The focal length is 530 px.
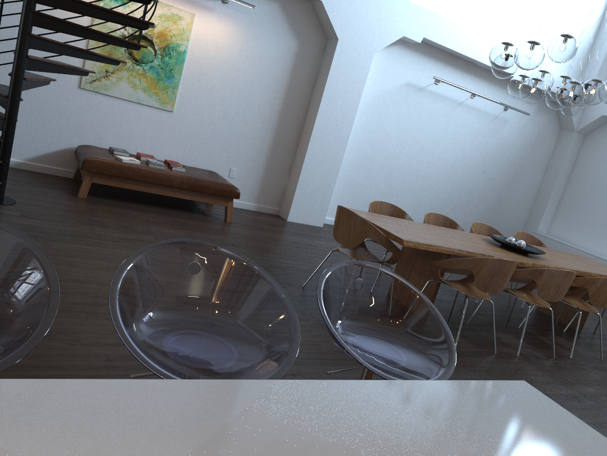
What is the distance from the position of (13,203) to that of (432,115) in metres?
6.12

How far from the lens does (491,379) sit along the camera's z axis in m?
3.92

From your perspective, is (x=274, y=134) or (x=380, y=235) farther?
(x=274, y=134)

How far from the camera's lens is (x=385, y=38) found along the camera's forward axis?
724 centimetres

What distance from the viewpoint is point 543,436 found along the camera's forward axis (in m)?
1.33

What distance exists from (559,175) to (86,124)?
806 centimetres

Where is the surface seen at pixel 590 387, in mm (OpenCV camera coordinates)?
(2380, 1319, 4357)

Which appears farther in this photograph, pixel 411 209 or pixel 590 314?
pixel 411 209

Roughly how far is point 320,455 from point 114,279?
26.8 inches

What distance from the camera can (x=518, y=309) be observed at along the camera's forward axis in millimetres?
6283

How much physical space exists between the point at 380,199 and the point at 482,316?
328 centimetres

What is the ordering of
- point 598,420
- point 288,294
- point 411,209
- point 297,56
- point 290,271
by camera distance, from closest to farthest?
1. point 598,420
2. point 288,294
3. point 290,271
4. point 297,56
5. point 411,209

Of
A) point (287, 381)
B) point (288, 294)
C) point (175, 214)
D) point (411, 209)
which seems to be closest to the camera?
point (287, 381)

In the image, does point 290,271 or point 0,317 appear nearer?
point 0,317

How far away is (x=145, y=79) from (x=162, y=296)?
5.40 metres

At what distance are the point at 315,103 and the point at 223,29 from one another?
1.55m

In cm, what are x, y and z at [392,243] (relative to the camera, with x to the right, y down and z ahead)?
(74, 13, 438)

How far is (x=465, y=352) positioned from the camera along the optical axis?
432cm

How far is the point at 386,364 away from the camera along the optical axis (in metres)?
1.67

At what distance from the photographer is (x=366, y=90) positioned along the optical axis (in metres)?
7.71

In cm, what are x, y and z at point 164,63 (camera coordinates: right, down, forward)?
(-168, -198, 636)

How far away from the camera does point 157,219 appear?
5.58m

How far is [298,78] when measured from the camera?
7189mm
